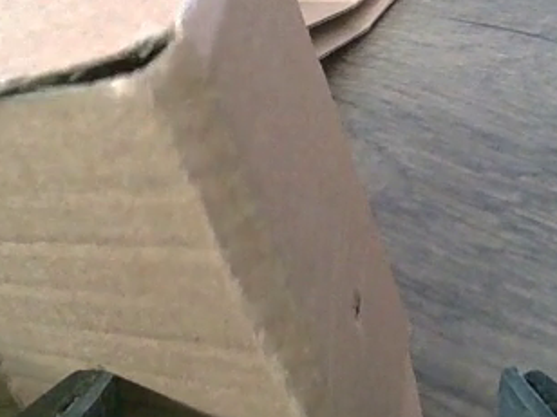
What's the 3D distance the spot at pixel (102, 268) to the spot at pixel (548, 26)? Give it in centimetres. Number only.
17.3
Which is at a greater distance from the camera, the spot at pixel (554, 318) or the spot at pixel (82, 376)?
spot at pixel (554, 318)
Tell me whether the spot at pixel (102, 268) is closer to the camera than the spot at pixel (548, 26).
Yes.
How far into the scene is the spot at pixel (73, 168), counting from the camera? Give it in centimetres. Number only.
6.8
